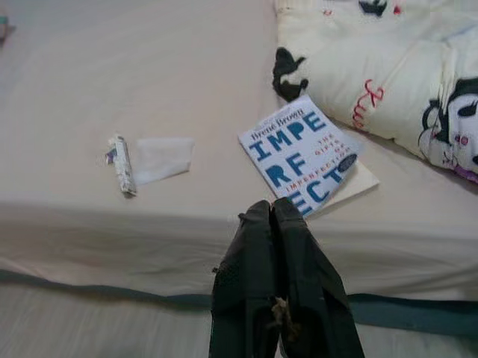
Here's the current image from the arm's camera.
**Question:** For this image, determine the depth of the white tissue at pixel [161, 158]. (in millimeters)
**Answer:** 506mm

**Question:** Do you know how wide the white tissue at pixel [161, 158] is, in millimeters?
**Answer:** 98mm

